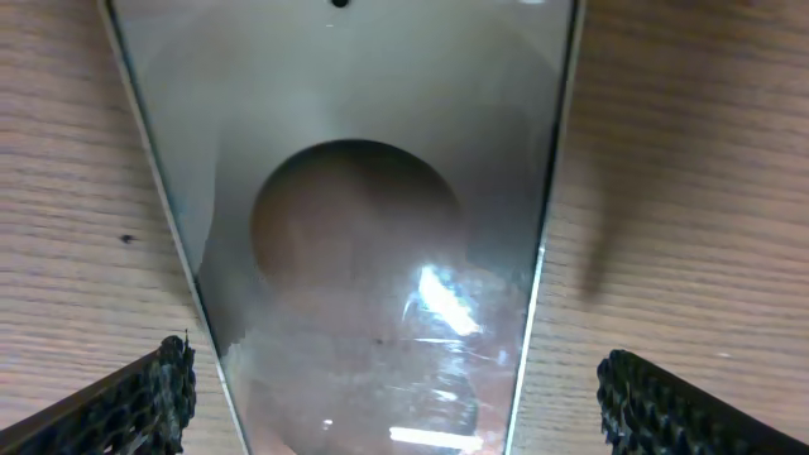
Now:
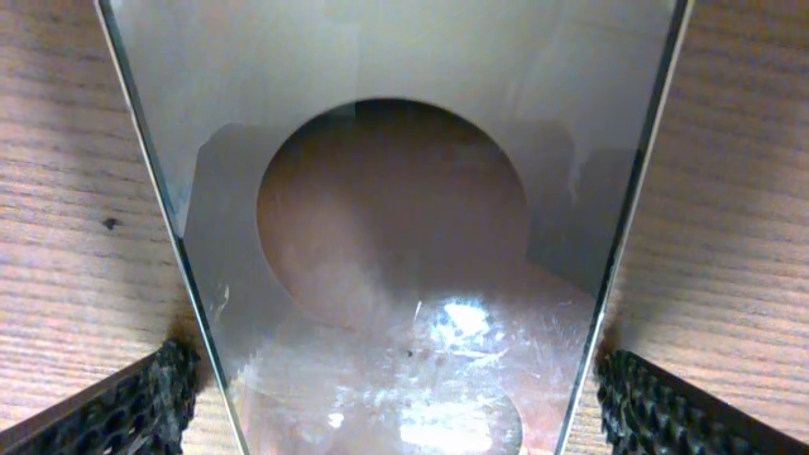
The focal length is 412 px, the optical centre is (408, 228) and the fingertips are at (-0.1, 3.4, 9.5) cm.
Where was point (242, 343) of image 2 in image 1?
[239, 336]
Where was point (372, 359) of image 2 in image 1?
[348, 348]
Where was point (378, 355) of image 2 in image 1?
[353, 344]
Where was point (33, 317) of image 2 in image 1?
[58, 320]
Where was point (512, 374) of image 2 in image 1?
[465, 357]
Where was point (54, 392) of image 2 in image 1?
[73, 385]
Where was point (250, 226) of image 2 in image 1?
[245, 240]
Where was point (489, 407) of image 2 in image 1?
[449, 386]
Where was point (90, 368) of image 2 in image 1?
[105, 363]
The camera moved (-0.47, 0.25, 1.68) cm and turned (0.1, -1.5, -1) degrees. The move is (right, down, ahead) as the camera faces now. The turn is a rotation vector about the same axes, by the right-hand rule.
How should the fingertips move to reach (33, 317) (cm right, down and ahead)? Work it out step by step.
In image 1: (58, 320)
Lens distortion: small
With the camera's turn undone = (58, 320) rotated by (-0.1, 1.5, 1) degrees = (75, 313)
Disparity in x = 75 - 33 = 42 px
Pixels from centre = 75 - 408 = -333 px
Depth = (focal length · move right - pixels from centre · move ahead) / disparity = (412 · (-0.47) - (-333) · 1.68) / 42 = (-193.64 - (-559.44)) / 42 = 365.8 / 42 = 8.7 cm
Right of the camera = (x - centre x) · depth / focal length = (33 - 408) · 8.7 / 412 = -7.9 cm
Down from the camera = (y - centre y) · depth / focal length = (317 - 228) · 8.7 / 412 = 1.9 cm
Offset = (right, down, depth) - fingertips = (-7.9, 1.9, 8.7) - (-0.1, 3.4, 9.5) = (-7.8, -1.5, -0.8) cm
Is that point where the fingertips would close? no
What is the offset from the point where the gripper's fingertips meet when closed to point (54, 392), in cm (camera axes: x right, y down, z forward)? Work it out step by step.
In image 1: (73, 385)
Lens distortion: small
With the camera's turn undone = (73, 385) rotated by (-0.1, 1.5, 1) degrees = (88, 377)
Disparity in x = 88 - 54 = 34 px
Pixels from centre = 88 - 408 = -320 px
Depth = (focal length · move right - pixels from centre · move ahead) / disparity = (412 · (-0.47) - (-320) · 1.68) / 34 = (-193.64 - (-537.6)) / 34 = 343.96 / 34 = 10.1 cm
Right of the camera = (x - centre x) · depth / focal length = (54 - 408) · 10.1 / 412 = -8.7 cm
Down from the camera = (y - centre y) · depth / focal length = (392 - 228) · 10.1 / 412 = 4.0 cm
Offset = (right, down, depth) - fingertips = (-8.7, 4.0, 10.1) - (-0.1, 3.4, 9.5) = (-8.6, 0.6, 0.6) cm
Is that point where the fingertips would close? no
